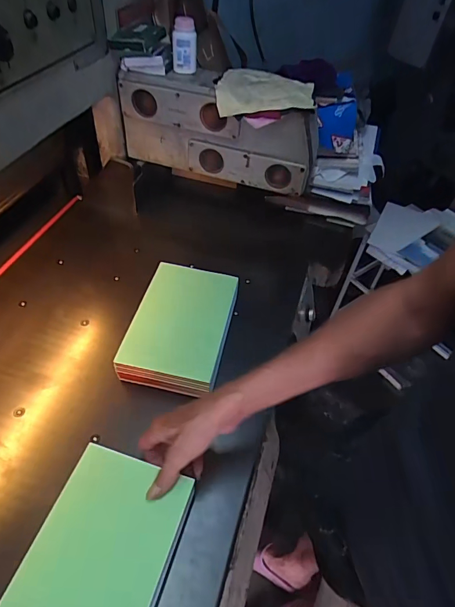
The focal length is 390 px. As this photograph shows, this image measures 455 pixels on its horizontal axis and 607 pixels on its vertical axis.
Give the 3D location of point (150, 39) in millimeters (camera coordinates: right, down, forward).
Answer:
(-131, -447, 662)

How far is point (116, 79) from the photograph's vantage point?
724mm

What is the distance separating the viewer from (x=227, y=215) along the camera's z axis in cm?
94.0

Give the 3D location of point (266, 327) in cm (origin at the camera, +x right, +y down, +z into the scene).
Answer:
(7.5, 4.6, 75.7)

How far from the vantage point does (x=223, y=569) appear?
0.455 metres

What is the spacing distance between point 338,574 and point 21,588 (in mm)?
335

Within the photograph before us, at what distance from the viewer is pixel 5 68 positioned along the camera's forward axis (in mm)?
394

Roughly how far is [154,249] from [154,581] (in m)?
0.602

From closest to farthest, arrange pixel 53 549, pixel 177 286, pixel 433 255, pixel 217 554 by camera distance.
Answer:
1. pixel 53 549
2. pixel 217 554
3. pixel 177 286
4. pixel 433 255

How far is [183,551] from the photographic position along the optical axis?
1.523 feet

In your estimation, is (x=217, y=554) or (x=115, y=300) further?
(x=115, y=300)

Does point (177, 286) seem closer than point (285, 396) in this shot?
No

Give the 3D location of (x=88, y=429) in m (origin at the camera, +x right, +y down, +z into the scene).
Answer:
(-0.197, 0.178, 0.554)

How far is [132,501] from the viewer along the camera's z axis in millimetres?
452

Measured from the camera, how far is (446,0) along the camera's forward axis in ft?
5.056

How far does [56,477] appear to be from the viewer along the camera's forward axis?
0.507m

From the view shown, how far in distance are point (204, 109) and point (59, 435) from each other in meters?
0.597

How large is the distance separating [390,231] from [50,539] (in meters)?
1.399

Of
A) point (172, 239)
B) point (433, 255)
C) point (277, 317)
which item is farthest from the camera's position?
point (433, 255)

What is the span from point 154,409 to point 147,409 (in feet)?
0.037

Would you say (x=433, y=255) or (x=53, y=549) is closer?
(x=53, y=549)

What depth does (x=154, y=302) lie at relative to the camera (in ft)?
2.099

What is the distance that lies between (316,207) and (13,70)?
0.663 metres
